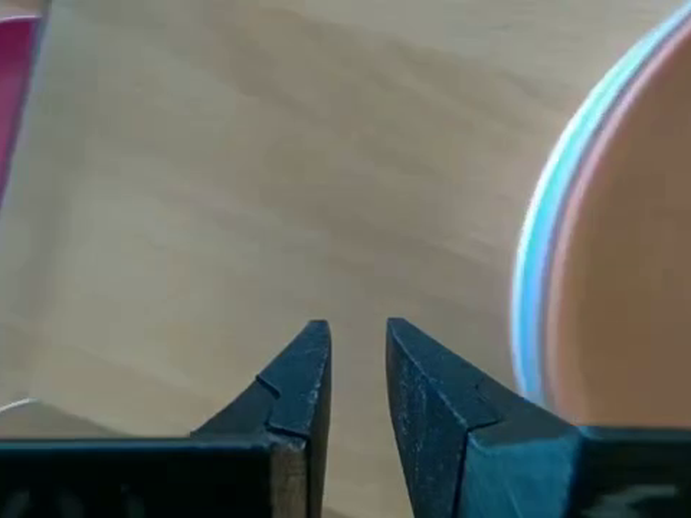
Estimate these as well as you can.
1. In this picture, how far from the camera is the peach plate at 678,246?
A. 12 inches
B. 49 inches
C. 6 inches
D. 24 inches
C. 6 inches
2. closer to camera: pixel 412,442 or pixel 71,130?
A. pixel 71,130
B. pixel 412,442
B. pixel 412,442
3. Next, the distance between the peach plate at 678,246 and pixel 367,137.
A. 4 inches
B. 2 inches
C. 3 inches
A. 4 inches
